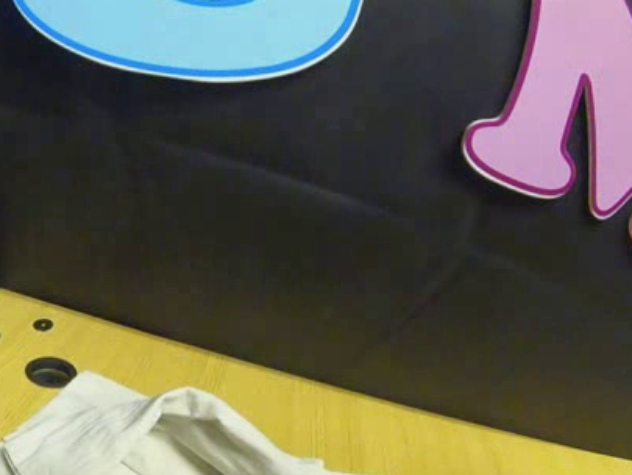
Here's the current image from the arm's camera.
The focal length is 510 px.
Query: Pick the nearer of pixel (x=425, y=17) and pixel (x=105, y=311).
Result: Between pixel (x=425, y=17) and pixel (x=105, y=311), the one closer to the camera is pixel (x=425, y=17).
Query: What's the distance to pixel (x=495, y=250) from the camera position in m?
Result: The distance from the camera to pixel (x=495, y=250) is 0.468 meters.
Query: What's the distance from my viewpoint to pixel (x=454, y=119) in m?
Result: Pixel (x=454, y=119) appears at a camera distance of 0.395 meters.
Query: How much distance separates the camera from pixel (x=326, y=11) in m?
Result: From where the picture was taken, pixel (x=326, y=11) is about 0.349 meters away.
Query: Pixel (x=42, y=244) — depth in m?
Result: The camera is separated from pixel (x=42, y=244) by 0.486 meters.
Query: Find the distance between pixel (x=495, y=250) and pixel (x=425, y=17). Report lengths in m.
Result: The distance separating pixel (x=495, y=250) and pixel (x=425, y=17) is roughly 0.238 meters.
Query: Depth estimate for pixel (x=506, y=221), please. Report lengths in m.
Result: Measured from the camera, pixel (x=506, y=221) is 0.449 meters away.
Query: Give the 3D distance separating pixel (x=454, y=119) and pixel (x=506, y=221). Report lengths in m.
Result: In the real scene, pixel (x=454, y=119) and pixel (x=506, y=221) are separated by 0.118 meters, point to point.
